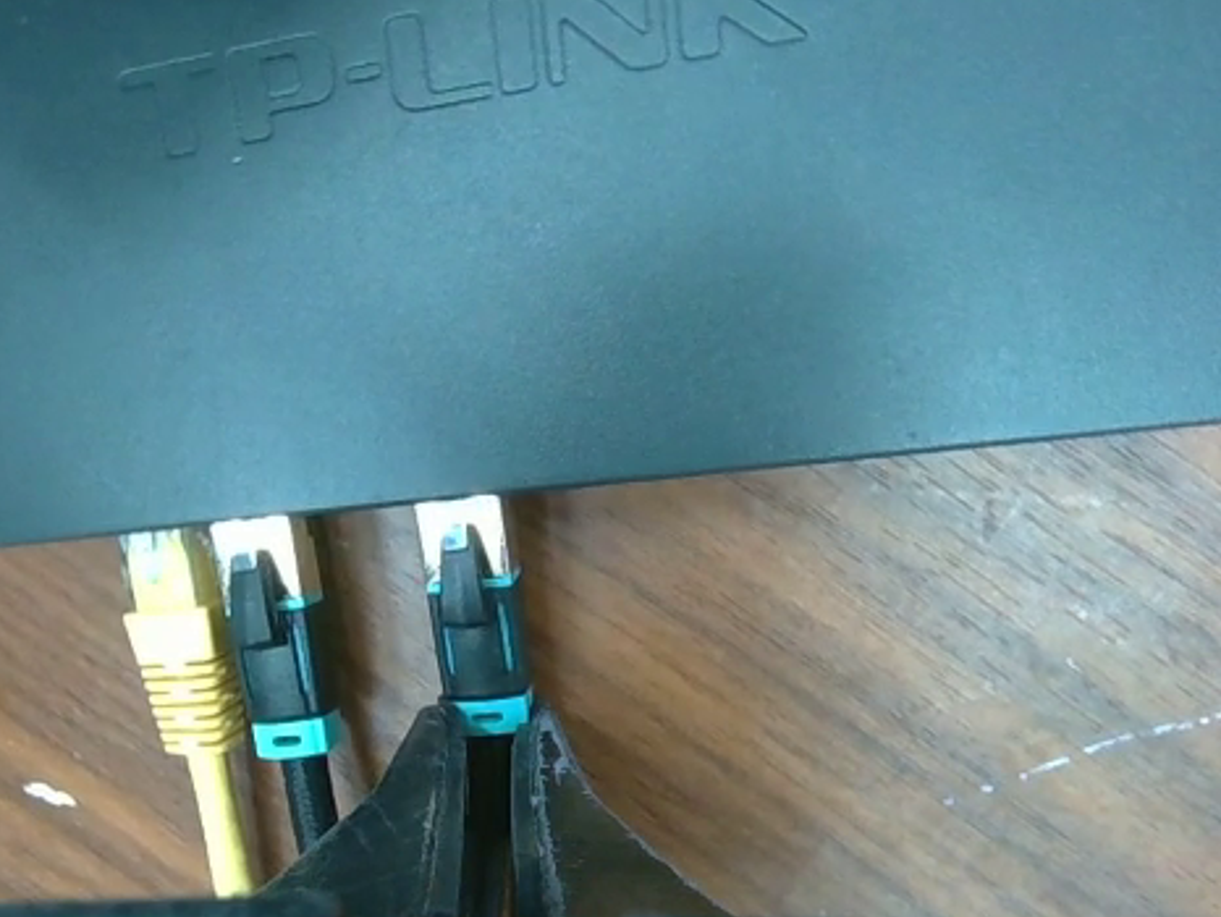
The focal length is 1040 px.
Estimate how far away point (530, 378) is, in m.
0.118
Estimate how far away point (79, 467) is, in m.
0.130
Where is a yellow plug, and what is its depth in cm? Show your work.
Position in the image: (176, 622)
Opposite edges: (155, 720), (242, 702)
Apparent size = √((242 - 155)² + (720 - 702)²) = 89 px
True size ≈ 1.3 cm
Depth = focal length · true size / apparent size = 1040 · 1.3 / 89 = 15.2 cm
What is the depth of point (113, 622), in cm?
16.4
